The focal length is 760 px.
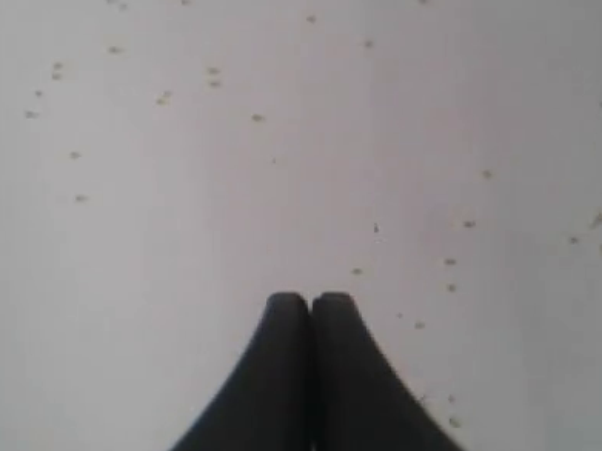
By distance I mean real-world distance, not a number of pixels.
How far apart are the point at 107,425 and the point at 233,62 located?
0.325 ft

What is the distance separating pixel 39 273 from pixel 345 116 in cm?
8.6

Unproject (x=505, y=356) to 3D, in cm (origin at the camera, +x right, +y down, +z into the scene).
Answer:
(5.1, 3.2, 19.3)

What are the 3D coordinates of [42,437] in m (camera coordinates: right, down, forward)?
(-0.067, 0.054, 0.204)

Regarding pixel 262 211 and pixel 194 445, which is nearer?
pixel 194 445

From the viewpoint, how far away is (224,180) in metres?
0.185

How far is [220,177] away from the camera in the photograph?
0.185 m

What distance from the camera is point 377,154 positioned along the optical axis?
0.182 m

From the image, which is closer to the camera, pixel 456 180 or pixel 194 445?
pixel 194 445

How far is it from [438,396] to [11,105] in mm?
128

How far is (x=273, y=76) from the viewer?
17.9cm

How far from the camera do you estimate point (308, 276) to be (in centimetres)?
19.0

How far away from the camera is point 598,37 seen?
0.173m

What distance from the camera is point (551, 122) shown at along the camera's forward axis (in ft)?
0.585

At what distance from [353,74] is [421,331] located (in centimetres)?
6.6

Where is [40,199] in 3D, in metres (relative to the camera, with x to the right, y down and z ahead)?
(-0.065, -0.007, 0.189)

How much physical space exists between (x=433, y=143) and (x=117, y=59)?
0.258 ft

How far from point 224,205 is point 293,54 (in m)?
0.041

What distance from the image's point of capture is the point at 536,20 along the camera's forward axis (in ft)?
0.567

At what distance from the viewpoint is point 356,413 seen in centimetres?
8.4
